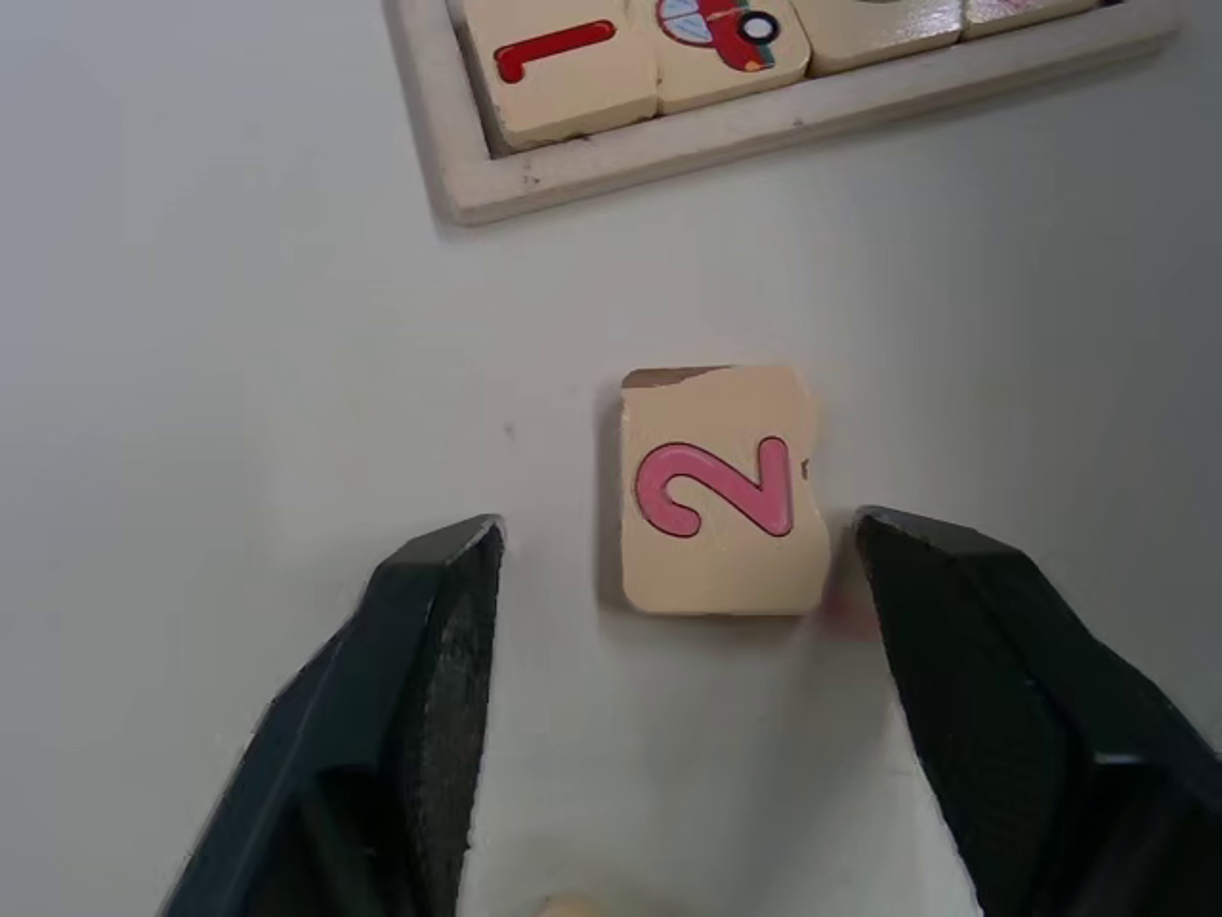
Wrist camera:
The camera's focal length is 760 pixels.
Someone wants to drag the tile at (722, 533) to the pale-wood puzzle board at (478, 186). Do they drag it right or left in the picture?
left
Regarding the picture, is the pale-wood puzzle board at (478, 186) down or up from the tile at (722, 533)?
up
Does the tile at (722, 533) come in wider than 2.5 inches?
Nope.
